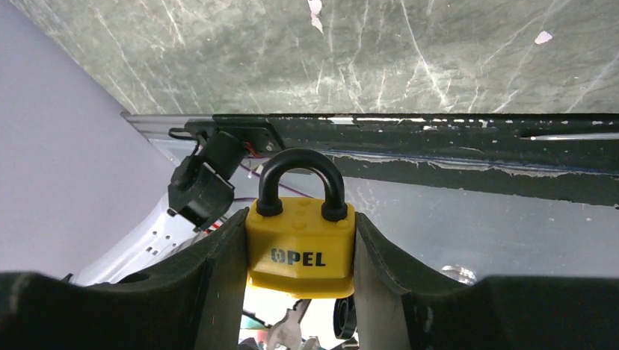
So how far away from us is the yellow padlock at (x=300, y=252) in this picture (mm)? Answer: It's roughly 124 millimeters from the lens.
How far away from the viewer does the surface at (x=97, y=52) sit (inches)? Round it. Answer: About 20 inches from the camera.
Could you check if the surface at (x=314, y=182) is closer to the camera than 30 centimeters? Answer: no
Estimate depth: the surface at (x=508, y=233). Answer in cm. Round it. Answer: Its depth is about 43 centimeters.
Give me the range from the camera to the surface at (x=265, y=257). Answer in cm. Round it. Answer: Around 13 centimeters.
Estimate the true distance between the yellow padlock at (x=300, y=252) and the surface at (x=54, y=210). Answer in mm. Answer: I get 660 millimeters.
